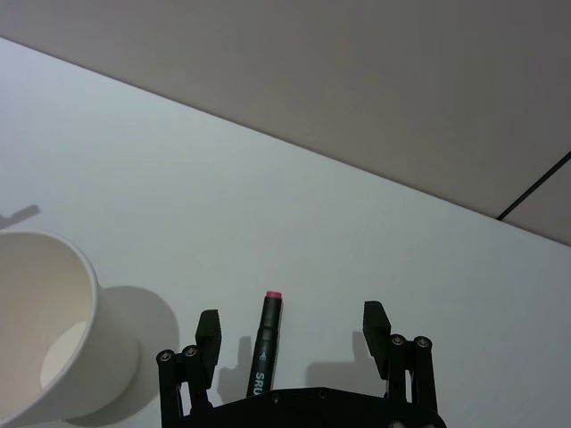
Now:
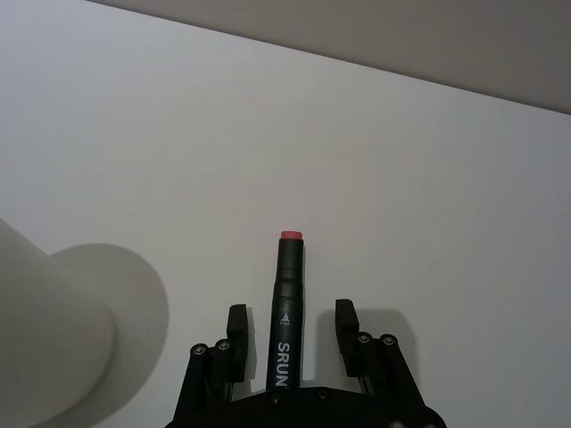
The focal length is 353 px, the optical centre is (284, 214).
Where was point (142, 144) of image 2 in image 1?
[171, 215]
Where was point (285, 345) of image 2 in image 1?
[261, 375]
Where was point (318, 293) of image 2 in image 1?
[287, 342]
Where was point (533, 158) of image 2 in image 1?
[451, 257]
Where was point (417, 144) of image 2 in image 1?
[371, 238]
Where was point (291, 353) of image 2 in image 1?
[264, 381]
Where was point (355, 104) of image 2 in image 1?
[329, 203]
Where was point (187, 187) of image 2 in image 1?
[201, 252]
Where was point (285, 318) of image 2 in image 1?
[263, 355]
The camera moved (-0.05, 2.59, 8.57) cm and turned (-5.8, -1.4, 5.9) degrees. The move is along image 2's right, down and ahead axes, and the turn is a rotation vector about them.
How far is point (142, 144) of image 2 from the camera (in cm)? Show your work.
In image 1: (171, 215)
Lens distortion: small
Without the rotation = (171, 215) rotated by (5.8, 1.4, -5.9) degrees = (179, 190)
Disparity in y = 190 - 144 = 46 px
Pixels from centre = 190 - 214 = -24 px
Depth = (focal length * move down - pixels from centre * move ahead) / disparity = (353 * 2.59 - (-24) * 8.57) / 46 = (914.27 - (-205.68)) / 46 = 1119.95 / 46 = 24.3 cm
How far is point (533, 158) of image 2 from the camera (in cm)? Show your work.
In image 1: (451, 257)
Lens distortion: small
Without the rotation = (451, 257) rotated by (5.8, 1.4, -5.9) degrees = (463, 203)
Disparity in x = 463 - 533 = -70 px
Pixels from centre = 463 - 284 = 179 px
Depth = (focal length * move right - pixels from centre * move ahead) / disparity = (353 * (-0.05) - 179 * 8.57) / (-70) = (-17.65 - 1534.03) / (-70) = -1551.68 / (-70) = 22.2 cm
